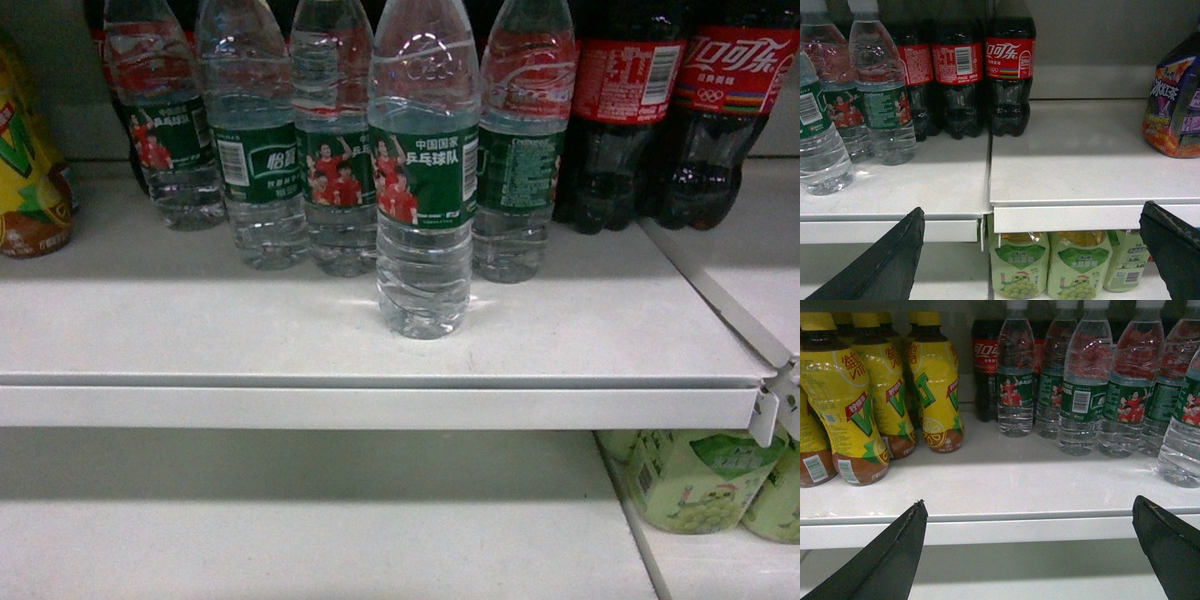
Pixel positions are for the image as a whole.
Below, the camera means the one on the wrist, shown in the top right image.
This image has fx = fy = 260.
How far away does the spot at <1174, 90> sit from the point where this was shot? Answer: 35.4 centimetres
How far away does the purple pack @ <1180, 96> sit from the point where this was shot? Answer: 34.7 centimetres
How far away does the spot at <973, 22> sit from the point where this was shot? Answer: 39.2 centimetres
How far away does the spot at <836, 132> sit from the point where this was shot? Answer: 33.4 centimetres
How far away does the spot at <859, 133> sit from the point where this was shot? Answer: 39.0 centimetres
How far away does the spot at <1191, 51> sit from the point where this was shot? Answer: 33.4 centimetres
